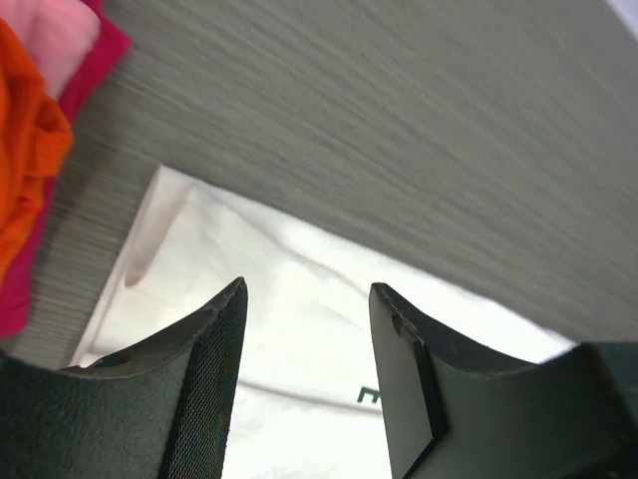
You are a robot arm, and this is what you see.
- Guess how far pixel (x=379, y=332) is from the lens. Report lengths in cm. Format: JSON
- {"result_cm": 12.6}
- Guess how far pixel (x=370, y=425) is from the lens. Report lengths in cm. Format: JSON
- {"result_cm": 29.1}
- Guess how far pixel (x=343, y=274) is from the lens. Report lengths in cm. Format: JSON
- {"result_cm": 27.4}
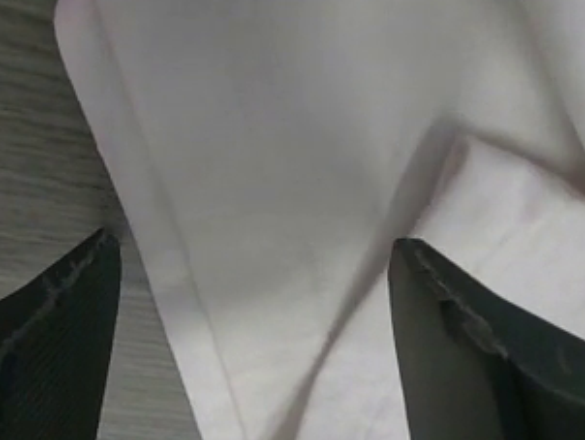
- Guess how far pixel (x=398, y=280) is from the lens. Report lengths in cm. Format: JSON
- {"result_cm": 14.3}
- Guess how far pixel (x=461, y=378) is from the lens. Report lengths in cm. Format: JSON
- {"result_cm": 10.0}
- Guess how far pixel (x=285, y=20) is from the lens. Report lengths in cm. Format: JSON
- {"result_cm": 13.6}
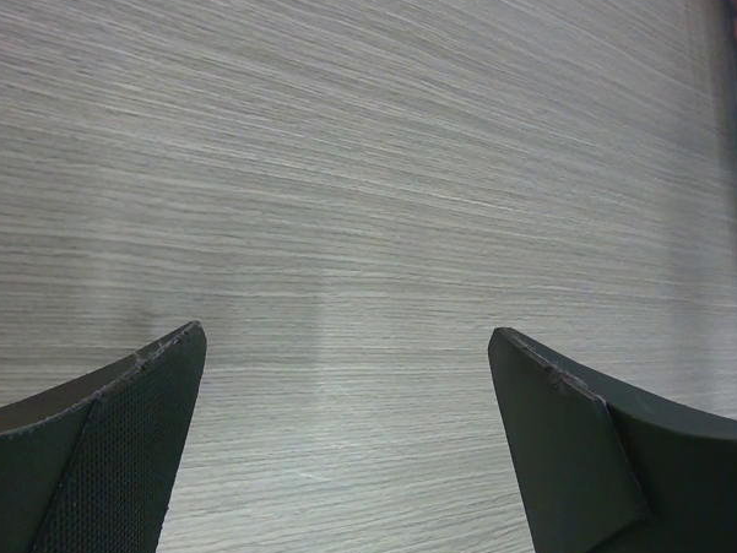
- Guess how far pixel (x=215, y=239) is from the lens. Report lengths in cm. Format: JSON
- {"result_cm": 22.5}
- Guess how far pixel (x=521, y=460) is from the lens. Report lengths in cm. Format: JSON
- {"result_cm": 12.3}
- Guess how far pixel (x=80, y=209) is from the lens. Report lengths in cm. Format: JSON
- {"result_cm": 19.7}
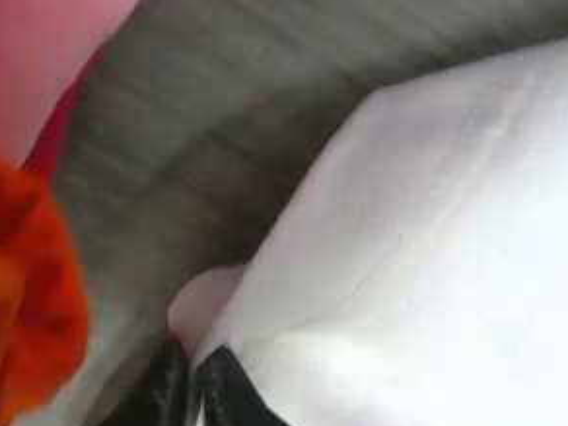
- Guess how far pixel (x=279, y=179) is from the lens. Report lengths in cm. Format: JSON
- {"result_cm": 15.7}
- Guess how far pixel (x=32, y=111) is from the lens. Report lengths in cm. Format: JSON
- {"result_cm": 11.0}
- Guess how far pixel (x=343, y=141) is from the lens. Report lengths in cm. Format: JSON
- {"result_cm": 15.2}
